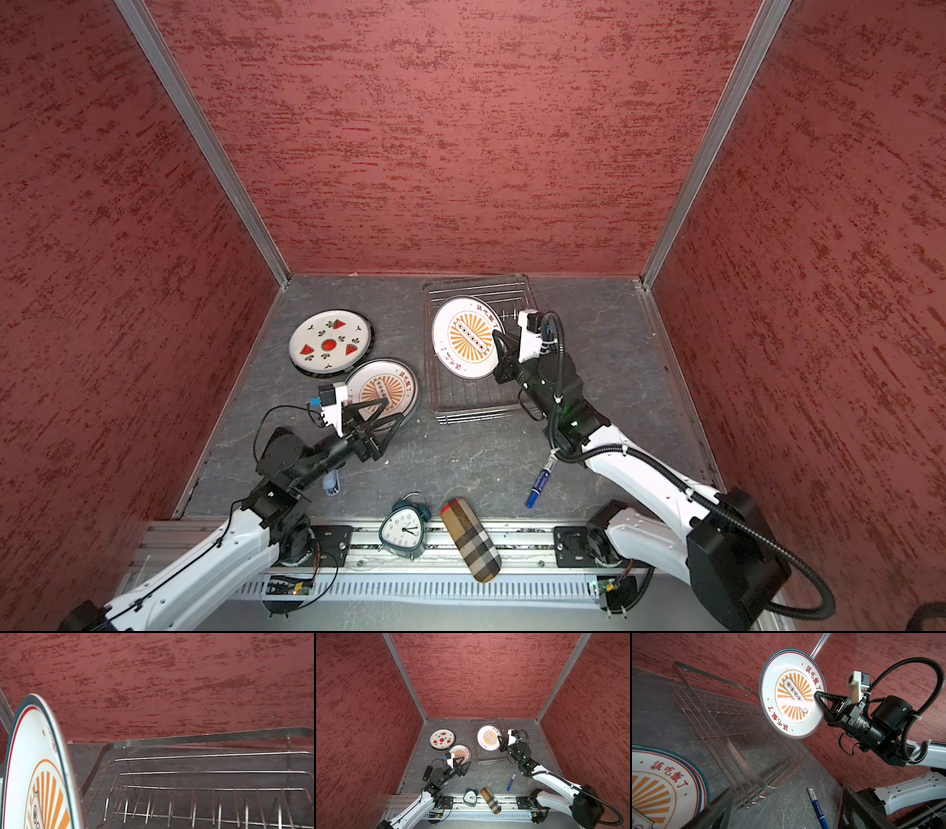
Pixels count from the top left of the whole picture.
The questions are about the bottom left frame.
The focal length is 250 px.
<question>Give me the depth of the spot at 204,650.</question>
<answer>~497 mm</answer>
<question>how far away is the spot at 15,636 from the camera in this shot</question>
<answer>~593 mm</answer>
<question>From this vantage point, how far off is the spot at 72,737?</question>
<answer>~742 mm</answer>
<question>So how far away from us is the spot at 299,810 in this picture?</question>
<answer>~433 mm</answer>
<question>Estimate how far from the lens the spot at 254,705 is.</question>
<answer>~535 mm</answer>
